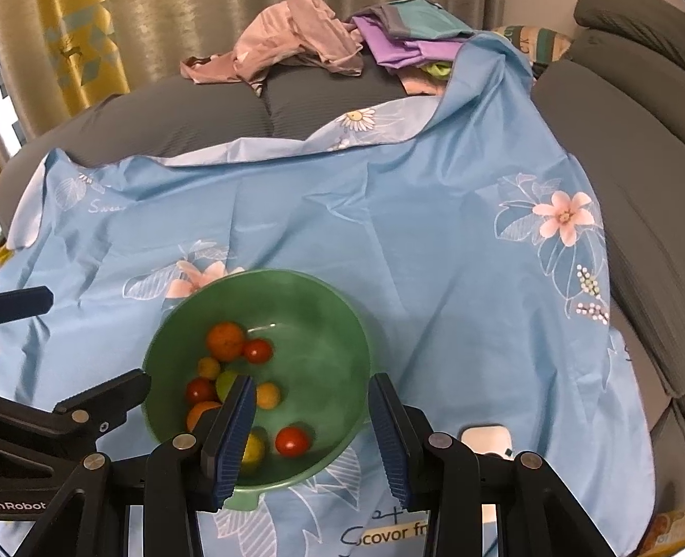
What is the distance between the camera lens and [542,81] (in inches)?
18.77

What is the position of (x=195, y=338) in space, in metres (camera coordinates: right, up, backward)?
(-0.152, -0.060, -0.298)

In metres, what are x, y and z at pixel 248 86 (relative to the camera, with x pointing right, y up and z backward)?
(-0.175, 0.384, -0.523)

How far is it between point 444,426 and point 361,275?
0.208m

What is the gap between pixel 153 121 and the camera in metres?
0.491

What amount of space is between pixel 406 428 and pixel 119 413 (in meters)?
0.110

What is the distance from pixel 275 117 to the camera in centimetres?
55.2

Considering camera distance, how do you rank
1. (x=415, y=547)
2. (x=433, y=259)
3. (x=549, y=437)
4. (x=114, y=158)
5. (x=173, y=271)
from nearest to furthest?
(x=415, y=547)
(x=549, y=437)
(x=173, y=271)
(x=433, y=259)
(x=114, y=158)

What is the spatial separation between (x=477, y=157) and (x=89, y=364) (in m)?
0.715

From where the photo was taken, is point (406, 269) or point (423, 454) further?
point (406, 269)

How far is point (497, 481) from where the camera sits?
0.199 feet

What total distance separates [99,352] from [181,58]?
916 mm

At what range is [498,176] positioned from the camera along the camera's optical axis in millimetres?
509

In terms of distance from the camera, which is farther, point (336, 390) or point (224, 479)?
point (336, 390)

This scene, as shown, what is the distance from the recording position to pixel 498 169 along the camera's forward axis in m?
0.513

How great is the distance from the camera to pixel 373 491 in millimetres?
218

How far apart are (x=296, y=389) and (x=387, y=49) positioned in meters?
0.587

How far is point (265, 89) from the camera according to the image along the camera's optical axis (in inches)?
20.96

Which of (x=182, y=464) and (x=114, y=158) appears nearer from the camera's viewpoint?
(x=182, y=464)

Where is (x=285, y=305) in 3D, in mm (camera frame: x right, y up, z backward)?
(-59, -28, -321)

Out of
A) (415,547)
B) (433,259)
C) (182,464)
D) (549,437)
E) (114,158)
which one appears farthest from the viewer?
(114,158)

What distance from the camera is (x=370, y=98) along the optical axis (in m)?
0.547

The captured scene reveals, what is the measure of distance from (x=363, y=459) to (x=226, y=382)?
0.479ft
